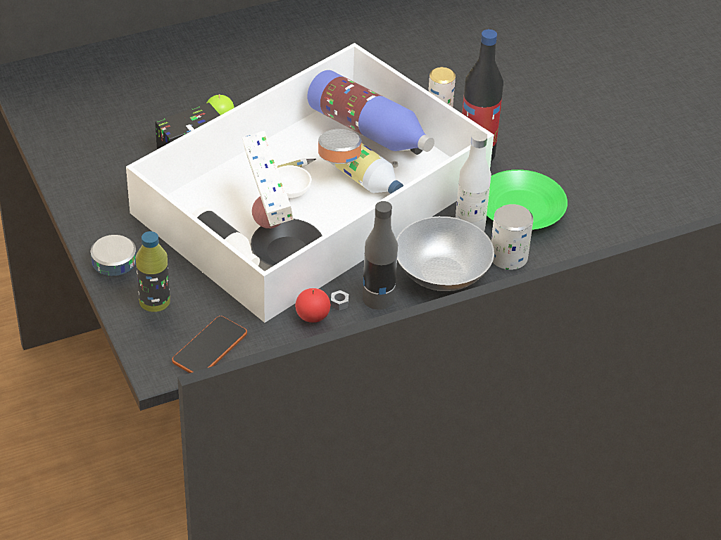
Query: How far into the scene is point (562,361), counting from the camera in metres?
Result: Around 2.88 m.
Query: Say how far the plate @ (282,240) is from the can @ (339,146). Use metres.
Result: Around 0.22 m.
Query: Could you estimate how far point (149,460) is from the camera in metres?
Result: Around 3.97 m.
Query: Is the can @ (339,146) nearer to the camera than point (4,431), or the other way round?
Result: The can @ (339,146).
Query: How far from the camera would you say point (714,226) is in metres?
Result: Around 2.81 m.
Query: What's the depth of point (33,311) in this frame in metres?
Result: Around 4.13 m.
